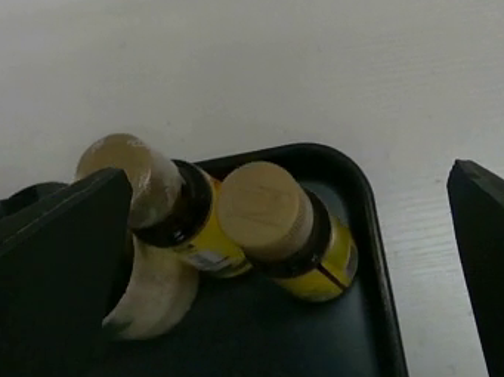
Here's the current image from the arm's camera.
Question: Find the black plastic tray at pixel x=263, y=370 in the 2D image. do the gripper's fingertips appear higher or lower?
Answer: higher

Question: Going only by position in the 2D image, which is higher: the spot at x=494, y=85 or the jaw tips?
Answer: the spot at x=494, y=85

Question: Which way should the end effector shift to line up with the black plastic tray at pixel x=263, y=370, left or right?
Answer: left

